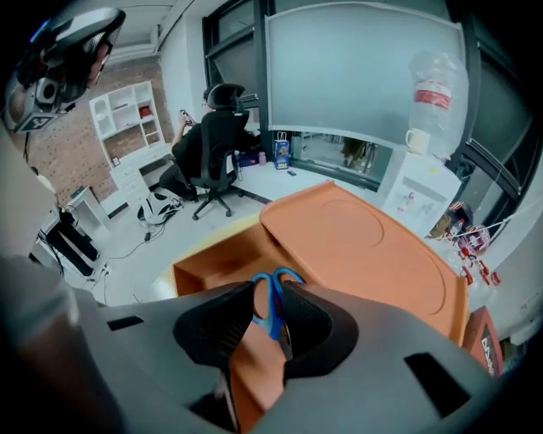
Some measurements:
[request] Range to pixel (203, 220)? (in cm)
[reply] Approximately 128.5 cm.
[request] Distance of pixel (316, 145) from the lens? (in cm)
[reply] Approximately 120.9 cm.
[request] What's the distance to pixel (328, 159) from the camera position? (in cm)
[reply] Approximately 123.7 cm.
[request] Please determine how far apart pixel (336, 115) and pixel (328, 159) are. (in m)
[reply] Approximately 0.479 m.
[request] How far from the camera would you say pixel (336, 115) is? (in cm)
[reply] Approximately 81.7 cm.
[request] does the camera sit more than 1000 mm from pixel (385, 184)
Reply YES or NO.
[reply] NO.
